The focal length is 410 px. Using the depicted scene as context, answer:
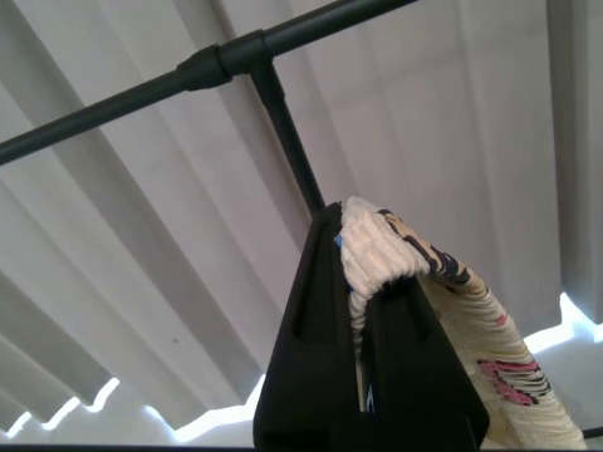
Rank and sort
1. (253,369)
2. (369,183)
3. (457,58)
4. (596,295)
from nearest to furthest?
(457,58) → (369,183) → (596,295) → (253,369)

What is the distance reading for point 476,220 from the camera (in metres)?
0.937

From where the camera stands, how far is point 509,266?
1.018 meters

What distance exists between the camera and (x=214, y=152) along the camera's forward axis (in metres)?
0.832

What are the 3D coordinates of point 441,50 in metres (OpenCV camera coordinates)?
(0.250, -0.312, 0.725)

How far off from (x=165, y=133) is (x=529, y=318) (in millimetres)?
1050

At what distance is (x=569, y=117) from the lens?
0.799 meters

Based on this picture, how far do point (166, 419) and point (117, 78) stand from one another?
1048 millimetres

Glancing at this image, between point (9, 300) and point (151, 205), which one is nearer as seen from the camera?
point (151, 205)

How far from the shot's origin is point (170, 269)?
102.0 centimetres

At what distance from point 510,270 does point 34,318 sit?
4.429 feet

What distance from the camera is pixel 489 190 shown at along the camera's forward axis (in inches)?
35.09

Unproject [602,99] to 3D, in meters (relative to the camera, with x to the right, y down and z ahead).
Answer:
(0.579, -0.243, 0.773)

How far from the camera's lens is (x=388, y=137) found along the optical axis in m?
0.824

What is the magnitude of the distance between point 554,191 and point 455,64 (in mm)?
385

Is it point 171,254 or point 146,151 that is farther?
point 171,254

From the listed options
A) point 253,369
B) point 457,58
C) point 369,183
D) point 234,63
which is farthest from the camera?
point 253,369

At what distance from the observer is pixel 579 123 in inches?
31.82

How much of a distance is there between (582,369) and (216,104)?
1.144 meters

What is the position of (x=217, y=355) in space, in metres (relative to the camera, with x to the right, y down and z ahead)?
(-0.243, 0.380, 1.198)

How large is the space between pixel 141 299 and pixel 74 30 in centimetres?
61.6

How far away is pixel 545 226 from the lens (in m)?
0.946

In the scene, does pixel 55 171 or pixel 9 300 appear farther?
pixel 9 300
